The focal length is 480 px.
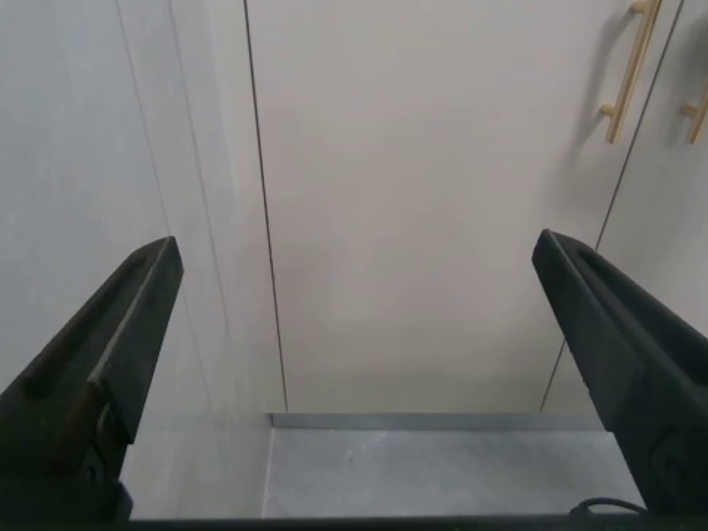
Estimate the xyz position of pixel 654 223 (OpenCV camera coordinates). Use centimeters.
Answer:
(38.4, -5.4, 63.9)

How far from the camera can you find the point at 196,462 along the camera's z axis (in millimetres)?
459

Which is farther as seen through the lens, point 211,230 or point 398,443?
point 398,443

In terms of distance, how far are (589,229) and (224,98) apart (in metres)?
0.480

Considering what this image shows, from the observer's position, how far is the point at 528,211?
62.5cm

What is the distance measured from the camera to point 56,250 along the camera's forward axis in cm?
24.4

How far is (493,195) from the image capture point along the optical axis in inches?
24.16

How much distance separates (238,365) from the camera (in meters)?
0.602

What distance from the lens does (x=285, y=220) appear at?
0.641 metres

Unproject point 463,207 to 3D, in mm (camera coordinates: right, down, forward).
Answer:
(139, -74, 625)

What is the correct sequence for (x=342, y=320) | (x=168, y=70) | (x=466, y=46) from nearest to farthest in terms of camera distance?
(x=168, y=70), (x=466, y=46), (x=342, y=320)

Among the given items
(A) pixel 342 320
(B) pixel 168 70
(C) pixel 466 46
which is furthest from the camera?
(A) pixel 342 320

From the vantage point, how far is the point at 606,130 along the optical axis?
1.850 ft

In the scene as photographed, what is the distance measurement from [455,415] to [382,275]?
0.337 m

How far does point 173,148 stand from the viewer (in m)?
0.393

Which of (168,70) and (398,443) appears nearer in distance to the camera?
(168,70)

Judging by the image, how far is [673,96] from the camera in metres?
0.542

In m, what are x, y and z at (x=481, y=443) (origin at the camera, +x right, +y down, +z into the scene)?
(0.223, 0.313, 0.855)

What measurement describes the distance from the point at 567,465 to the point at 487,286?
38.0 centimetres

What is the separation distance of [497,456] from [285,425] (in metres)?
0.370

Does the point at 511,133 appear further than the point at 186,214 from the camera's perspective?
Yes

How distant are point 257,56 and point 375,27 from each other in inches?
5.17

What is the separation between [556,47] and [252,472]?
663mm
